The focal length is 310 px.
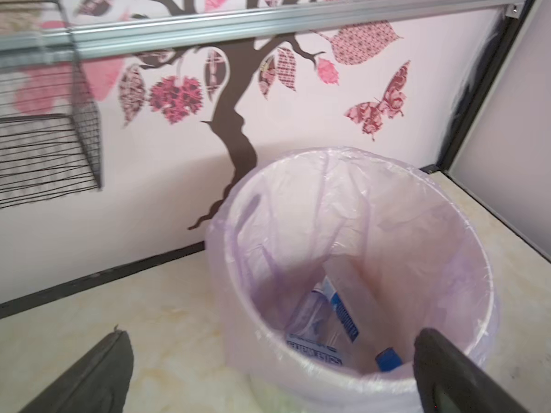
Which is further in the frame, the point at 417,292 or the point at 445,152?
the point at 445,152

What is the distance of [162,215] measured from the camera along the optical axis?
61.3cm

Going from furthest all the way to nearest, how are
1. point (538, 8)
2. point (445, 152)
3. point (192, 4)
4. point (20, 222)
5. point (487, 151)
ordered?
point (445, 152) > point (487, 151) > point (538, 8) > point (20, 222) > point (192, 4)

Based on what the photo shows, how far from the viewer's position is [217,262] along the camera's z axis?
0.963 feet

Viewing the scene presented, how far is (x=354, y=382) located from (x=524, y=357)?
499mm

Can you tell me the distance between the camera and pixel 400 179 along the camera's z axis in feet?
1.294

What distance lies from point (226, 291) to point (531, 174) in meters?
0.795

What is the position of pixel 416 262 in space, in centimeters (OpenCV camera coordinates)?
(18.4, 6.6, 41.8)

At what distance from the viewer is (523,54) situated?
2.195 feet

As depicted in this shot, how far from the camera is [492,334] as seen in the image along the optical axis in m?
0.270

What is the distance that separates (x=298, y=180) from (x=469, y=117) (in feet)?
2.114

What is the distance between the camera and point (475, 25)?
0.653m

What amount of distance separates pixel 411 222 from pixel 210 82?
14.02 inches

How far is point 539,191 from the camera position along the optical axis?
727mm

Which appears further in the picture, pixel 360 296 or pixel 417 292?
pixel 360 296

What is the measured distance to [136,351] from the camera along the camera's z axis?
20.64 inches

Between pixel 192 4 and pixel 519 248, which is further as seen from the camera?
pixel 519 248

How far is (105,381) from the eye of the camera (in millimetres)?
86

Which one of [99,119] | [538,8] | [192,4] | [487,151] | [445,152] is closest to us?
[192,4]

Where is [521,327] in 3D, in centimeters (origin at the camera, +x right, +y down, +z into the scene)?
(44.2, 20.0, 59.1)

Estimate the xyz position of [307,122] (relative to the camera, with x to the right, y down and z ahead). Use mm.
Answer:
(67, -165, 633)

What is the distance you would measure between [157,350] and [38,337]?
0.201 m

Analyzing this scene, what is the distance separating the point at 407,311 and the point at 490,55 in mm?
633
